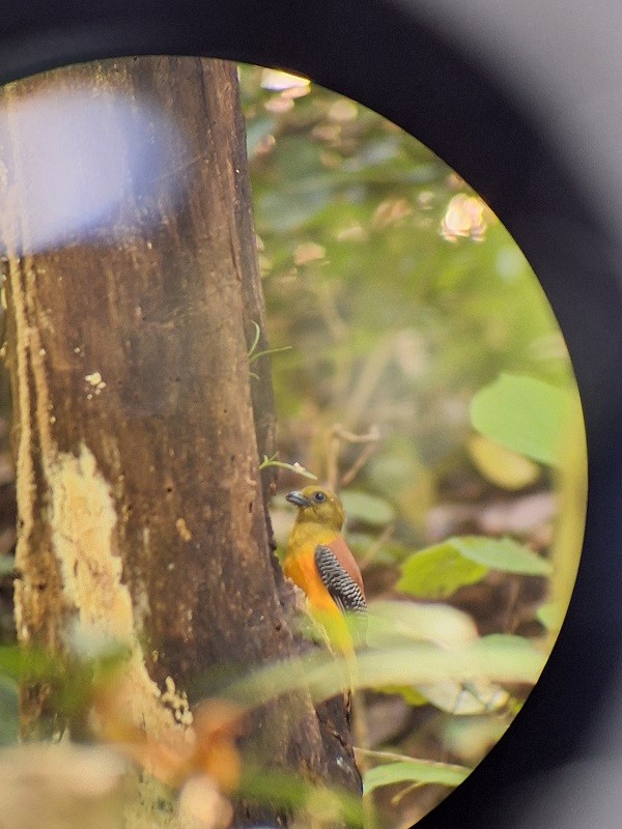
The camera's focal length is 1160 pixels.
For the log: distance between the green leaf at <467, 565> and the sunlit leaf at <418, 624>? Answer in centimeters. about 7 centimeters
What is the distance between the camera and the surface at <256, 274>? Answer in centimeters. about 101 centimeters
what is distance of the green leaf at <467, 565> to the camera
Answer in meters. about 1.01 meters
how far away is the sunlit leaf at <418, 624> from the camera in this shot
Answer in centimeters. about 101 centimeters
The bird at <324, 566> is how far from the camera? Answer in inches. about 39 inches
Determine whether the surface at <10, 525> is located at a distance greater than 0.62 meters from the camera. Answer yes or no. yes
